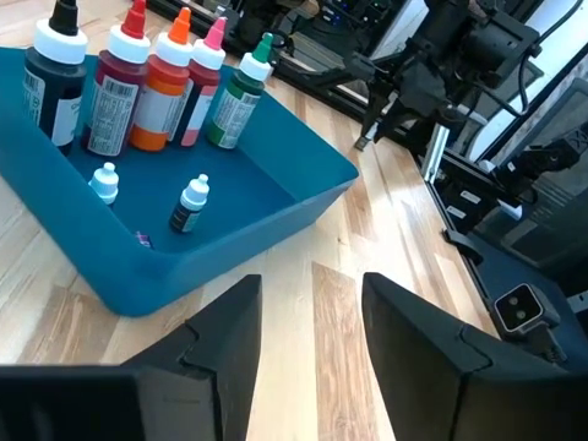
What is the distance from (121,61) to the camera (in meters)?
0.276

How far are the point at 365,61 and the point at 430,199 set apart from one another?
0.791ft

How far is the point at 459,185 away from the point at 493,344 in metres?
0.851

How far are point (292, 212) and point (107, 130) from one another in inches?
6.24

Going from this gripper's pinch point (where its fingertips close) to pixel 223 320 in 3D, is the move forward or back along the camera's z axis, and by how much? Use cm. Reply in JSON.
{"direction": "back", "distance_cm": 3.4}

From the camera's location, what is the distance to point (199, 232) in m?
0.313

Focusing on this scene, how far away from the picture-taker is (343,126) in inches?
27.35

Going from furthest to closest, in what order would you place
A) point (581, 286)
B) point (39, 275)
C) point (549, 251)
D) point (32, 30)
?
1. point (549, 251)
2. point (581, 286)
3. point (32, 30)
4. point (39, 275)

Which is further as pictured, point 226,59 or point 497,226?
point 497,226

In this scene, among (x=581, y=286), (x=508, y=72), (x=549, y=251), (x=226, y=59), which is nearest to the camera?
(x=508, y=72)

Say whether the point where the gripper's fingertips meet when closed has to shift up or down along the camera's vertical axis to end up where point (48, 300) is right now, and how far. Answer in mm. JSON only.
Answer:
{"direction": "down", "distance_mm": 24}

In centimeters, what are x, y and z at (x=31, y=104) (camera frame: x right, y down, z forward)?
(-16.6, -7.3, 24.3)

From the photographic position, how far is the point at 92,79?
308 millimetres

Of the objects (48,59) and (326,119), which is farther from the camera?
(326,119)

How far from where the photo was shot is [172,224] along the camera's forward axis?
29.8 cm

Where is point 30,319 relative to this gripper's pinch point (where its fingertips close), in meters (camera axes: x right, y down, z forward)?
(-0.143, 0.031, 0.089)

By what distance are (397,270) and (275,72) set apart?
457 mm

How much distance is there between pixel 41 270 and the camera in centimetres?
22.2

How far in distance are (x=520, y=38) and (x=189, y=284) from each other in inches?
19.01

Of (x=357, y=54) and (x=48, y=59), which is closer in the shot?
(x=48, y=59)

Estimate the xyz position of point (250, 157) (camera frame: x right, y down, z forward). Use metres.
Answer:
(-0.049, -0.070, 0.443)

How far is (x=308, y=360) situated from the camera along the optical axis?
0.900 ft

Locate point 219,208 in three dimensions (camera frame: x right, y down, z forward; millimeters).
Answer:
(-65, -10, 347)

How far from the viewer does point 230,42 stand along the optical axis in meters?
0.678

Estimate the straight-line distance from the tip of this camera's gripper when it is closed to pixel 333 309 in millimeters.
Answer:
226

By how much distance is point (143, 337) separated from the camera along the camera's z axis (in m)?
0.225

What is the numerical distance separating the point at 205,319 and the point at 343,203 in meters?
0.410
